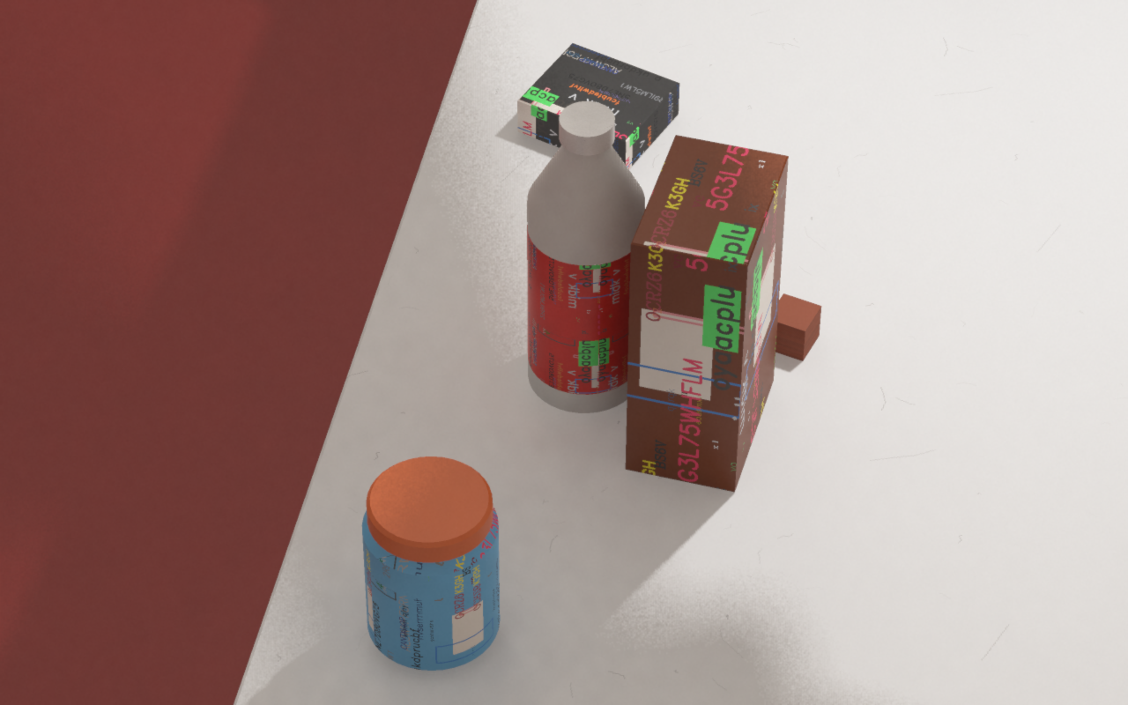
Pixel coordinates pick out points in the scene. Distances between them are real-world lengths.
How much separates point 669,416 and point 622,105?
0.974 feet

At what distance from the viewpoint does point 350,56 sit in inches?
128.95

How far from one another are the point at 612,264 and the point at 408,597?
0.760 ft

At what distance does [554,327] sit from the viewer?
1.85m

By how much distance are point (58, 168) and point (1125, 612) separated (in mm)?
1606

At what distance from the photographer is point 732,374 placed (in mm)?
1785

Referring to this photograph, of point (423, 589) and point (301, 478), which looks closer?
point (423, 589)

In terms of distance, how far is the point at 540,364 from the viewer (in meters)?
1.88

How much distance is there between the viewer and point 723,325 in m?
1.76

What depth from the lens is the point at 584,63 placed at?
6.823ft

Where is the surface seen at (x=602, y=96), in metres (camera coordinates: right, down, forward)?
(0.024, -0.159, 2.056)

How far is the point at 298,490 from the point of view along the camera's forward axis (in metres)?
2.85

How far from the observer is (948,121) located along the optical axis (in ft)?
6.83

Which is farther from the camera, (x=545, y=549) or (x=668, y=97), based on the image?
(x=668, y=97)

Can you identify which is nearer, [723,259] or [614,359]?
[723,259]

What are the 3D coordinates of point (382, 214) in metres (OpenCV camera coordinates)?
(-0.169, -0.129, 3.106)

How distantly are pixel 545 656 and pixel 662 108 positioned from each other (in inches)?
17.17
